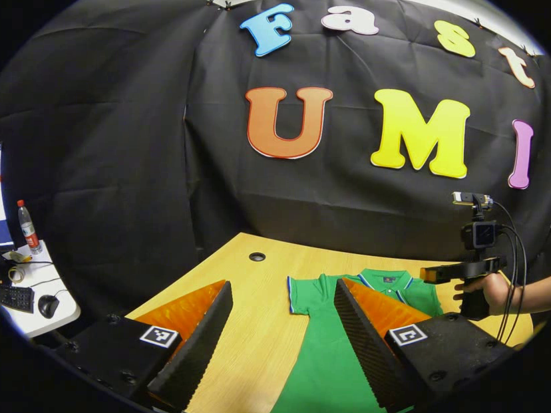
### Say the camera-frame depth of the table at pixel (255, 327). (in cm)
37 centimetres

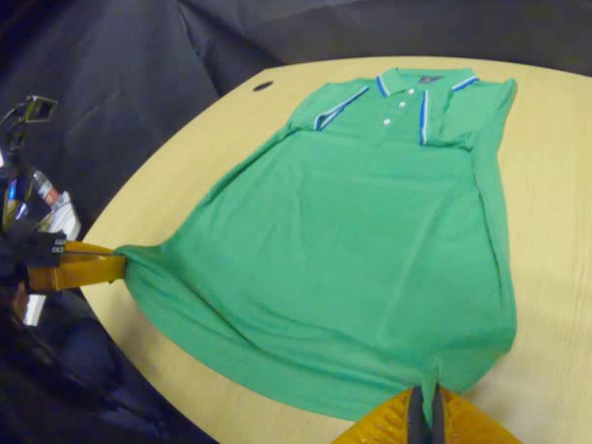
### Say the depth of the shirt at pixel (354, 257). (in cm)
27 centimetres

